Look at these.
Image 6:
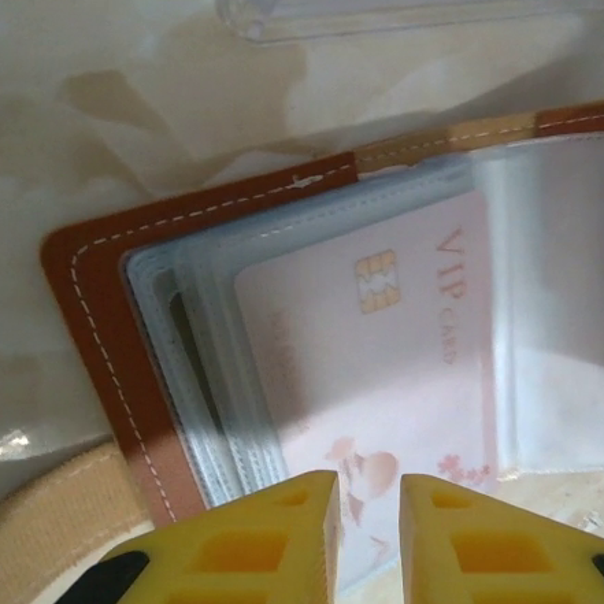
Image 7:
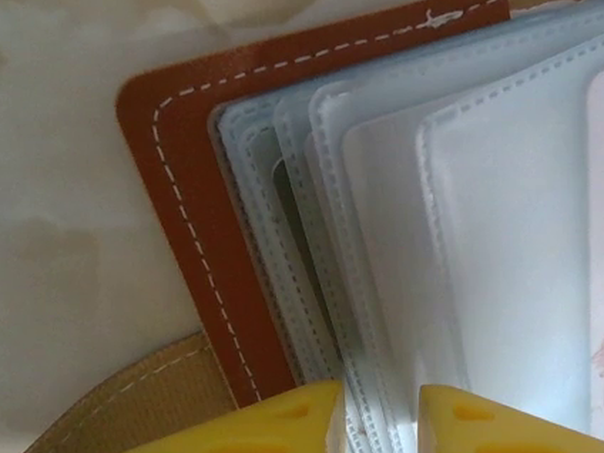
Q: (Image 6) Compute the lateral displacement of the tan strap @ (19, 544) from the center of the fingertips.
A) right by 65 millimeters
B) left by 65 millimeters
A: B)
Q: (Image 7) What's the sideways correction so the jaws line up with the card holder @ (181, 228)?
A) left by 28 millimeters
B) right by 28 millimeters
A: A)
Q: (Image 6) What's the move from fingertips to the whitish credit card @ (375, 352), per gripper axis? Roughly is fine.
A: Right by 1 millimeter, up by 15 millimeters and forward by 25 millimeters
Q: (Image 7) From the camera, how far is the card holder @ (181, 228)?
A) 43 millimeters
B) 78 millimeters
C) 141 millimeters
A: B)
